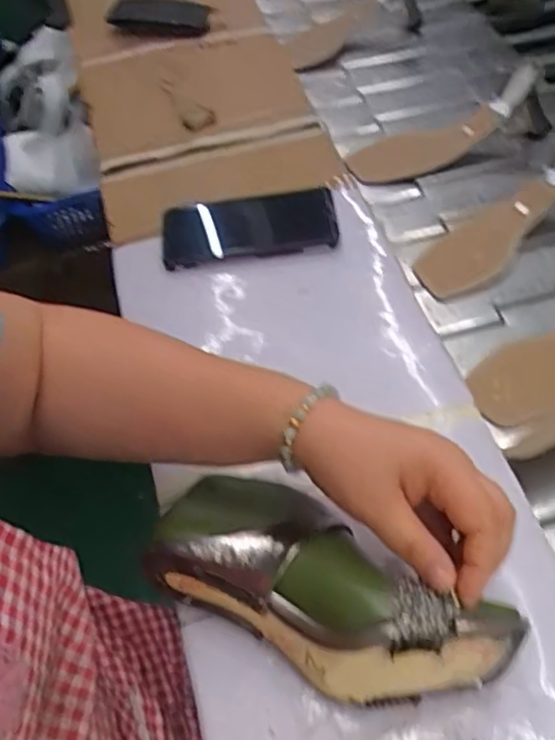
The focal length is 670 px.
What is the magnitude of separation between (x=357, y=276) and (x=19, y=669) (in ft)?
1.402

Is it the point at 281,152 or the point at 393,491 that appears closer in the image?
the point at 393,491

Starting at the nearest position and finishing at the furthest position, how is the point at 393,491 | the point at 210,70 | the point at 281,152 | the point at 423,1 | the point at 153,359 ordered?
1. the point at 393,491
2. the point at 153,359
3. the point at 281,152
4. the point at 210,70
5. the point at 423,1

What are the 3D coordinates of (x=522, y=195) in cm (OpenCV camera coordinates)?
(25.1, -17.9, 68.5)

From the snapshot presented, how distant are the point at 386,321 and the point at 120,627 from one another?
0.334 metres

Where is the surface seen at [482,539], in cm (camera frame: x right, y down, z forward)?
(10.6, 8.8, 34.0)

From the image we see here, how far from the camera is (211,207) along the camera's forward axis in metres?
0.647

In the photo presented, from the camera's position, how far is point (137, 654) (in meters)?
0.510

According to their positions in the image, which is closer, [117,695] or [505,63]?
[117,695]

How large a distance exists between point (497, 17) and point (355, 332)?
681 mm

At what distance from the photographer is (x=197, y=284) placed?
62.2 cm

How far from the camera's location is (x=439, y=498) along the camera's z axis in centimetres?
35.3

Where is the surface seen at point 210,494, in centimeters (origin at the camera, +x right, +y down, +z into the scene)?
(-4.5, 8.4, 44.7)

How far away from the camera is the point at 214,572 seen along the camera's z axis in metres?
0.392

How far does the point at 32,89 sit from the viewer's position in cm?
98.5

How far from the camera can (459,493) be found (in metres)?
0.345

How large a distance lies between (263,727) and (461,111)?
27.17 inches

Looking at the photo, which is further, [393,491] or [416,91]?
[416,91]

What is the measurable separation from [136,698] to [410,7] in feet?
2.927

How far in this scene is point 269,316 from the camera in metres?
0.617

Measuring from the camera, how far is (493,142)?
77.8 centimetres

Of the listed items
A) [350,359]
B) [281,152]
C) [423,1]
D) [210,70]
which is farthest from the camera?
[423,1]

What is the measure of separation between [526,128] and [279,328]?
1.288 feet
